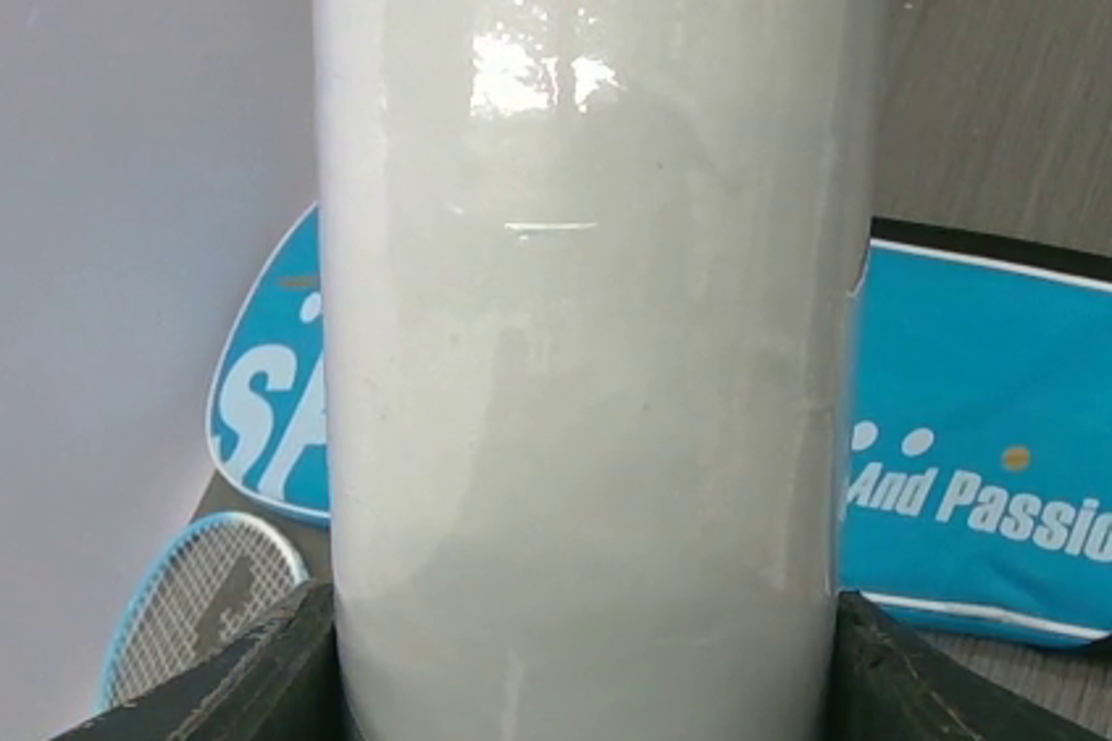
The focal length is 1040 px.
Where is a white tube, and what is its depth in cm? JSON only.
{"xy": [598, 56], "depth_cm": 9.1}
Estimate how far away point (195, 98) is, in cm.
68.0
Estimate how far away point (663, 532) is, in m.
0.102
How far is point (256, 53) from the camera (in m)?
0.703
